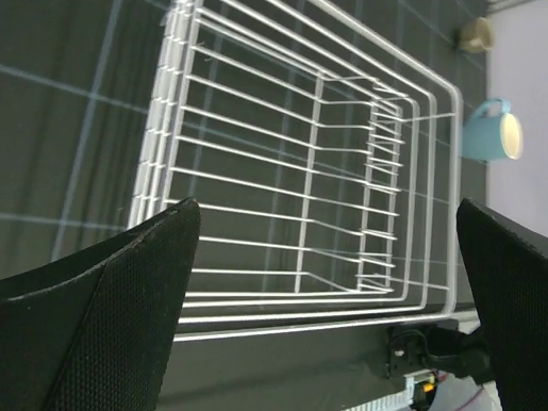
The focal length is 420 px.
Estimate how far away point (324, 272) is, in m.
0.528
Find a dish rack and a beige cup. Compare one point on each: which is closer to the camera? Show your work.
Dish rack: pixel (292, 118), depth ≈ 51.3 cm
Beige cup: pixel (477, 35), depth ≈ 82.0 cm
Depths: 51.3 < 82.0
Closer to the camera: dish rack
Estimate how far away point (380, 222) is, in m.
0.617
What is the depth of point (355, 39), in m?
0.618
